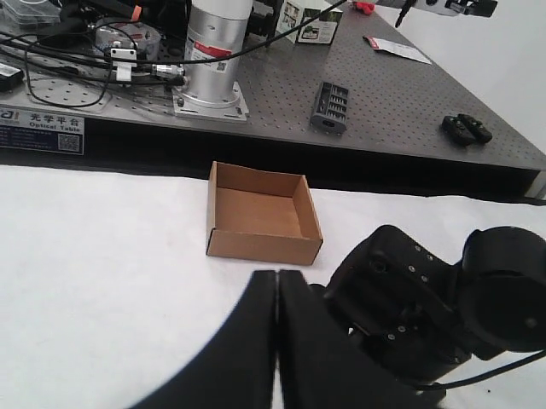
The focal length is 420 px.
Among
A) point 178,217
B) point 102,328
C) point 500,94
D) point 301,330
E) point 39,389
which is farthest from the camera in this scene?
point 500,94

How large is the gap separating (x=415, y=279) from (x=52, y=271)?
402mm

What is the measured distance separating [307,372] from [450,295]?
10.44 inches

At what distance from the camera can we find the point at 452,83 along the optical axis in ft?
4.153

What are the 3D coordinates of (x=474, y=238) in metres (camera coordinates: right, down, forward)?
(0.149, 0.038, 0.314)

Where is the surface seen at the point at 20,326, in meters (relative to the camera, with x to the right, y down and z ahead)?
(-0.255, 0.142, 0.429)

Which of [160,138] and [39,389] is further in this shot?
[160,138]

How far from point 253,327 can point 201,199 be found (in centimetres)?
57.3

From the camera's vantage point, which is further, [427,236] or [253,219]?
[427,236]

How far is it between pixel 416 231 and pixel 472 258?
447 mm

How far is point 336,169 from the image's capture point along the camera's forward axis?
0.810 m

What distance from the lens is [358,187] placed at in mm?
822

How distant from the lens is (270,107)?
82.5 centimetres

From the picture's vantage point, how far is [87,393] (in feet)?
1.299

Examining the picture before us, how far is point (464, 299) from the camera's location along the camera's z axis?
288 millimetres

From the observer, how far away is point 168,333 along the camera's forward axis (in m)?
0.463

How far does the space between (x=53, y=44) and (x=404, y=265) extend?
2.385ft

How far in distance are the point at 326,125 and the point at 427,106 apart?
0.386 meters

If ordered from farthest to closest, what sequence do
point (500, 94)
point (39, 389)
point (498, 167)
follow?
point (500, 94) > point (498, 167) > point (39, 389)

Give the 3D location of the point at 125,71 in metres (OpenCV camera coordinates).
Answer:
(-0.248, -0.194, 0.710)

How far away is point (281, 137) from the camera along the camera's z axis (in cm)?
74.6

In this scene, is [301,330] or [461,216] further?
[461,216]

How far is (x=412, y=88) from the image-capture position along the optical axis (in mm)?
1142
